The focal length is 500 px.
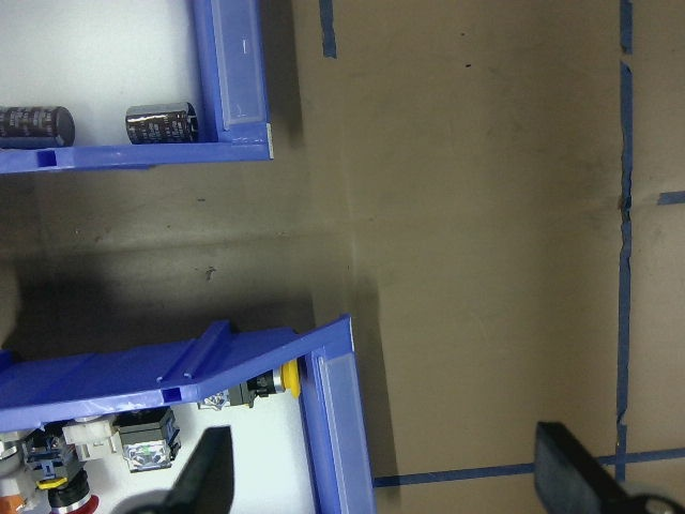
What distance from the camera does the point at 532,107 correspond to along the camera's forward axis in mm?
388

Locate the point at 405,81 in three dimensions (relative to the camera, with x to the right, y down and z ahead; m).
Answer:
(0.045, -0.134, 0.381)

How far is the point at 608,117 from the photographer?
0.391 meters

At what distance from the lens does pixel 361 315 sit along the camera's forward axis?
413 mm

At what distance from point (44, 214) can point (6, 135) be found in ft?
0.245

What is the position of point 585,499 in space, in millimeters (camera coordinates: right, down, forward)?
(55, 56, 114)

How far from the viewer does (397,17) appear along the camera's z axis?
373 mm

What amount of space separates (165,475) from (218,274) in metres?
0.178

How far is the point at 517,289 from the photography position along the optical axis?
414 mm

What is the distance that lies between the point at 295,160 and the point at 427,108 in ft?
0.361

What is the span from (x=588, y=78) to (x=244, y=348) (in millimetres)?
335

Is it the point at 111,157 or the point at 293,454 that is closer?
the point at 111,157

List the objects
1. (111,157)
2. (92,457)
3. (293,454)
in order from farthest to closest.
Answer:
(293,454) > (92,457) > (111,157)

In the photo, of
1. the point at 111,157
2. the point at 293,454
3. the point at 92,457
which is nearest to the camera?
the point at 111,157

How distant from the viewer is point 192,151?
0.299 metres

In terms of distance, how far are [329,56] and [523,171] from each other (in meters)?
0.178

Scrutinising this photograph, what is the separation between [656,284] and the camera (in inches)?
16.43

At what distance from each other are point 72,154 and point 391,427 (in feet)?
1.059

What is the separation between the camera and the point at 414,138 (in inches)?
15.31

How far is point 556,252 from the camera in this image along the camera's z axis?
40.9 cm

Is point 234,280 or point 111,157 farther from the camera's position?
point 234,280

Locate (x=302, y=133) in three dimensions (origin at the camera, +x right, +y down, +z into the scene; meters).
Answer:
(-0.035, -0.096, 0.385)
